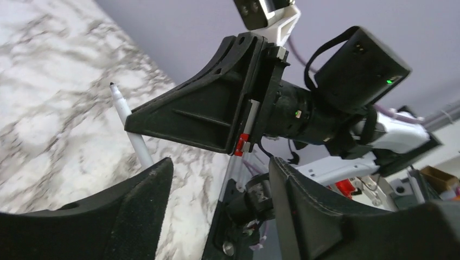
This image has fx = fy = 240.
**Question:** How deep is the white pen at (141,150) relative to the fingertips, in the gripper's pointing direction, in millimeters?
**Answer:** about 20 millimeters

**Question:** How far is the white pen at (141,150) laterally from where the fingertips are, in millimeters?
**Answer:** left 60 millimeters

